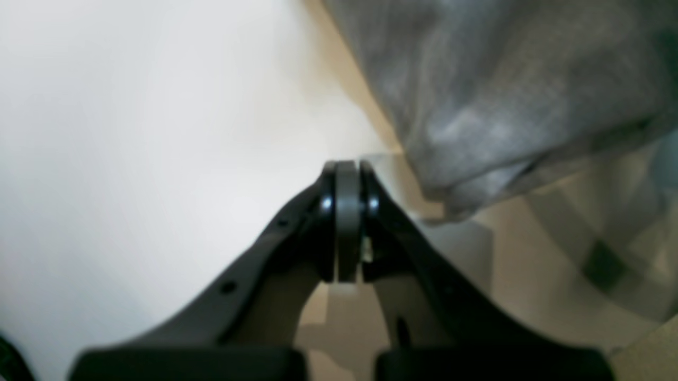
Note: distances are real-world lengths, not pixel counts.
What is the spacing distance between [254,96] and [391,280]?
0.353ft

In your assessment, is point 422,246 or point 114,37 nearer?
point 422,246

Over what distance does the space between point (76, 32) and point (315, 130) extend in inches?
5.75

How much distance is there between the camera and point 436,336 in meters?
0.058

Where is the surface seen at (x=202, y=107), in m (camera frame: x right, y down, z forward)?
(-0.073, -0.044, 0.147)

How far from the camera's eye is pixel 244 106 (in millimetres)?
141

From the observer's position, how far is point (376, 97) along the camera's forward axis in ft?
0.415

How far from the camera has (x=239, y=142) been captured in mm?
146

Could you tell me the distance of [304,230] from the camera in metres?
0.086

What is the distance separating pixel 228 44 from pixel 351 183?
9.7 cm

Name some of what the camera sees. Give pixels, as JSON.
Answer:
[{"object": "T-shirt", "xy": [503, 90]}]

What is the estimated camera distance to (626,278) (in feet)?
0.402

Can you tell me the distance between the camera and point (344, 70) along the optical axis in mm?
128

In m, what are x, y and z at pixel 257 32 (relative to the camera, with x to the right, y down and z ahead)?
(-0.041, -0.075, 0.133)

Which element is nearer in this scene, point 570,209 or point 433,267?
point 433,267

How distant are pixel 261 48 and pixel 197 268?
0.132 metres

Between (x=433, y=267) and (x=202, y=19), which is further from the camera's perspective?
(x=202, y=19)

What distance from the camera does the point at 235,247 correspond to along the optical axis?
0.164 meters
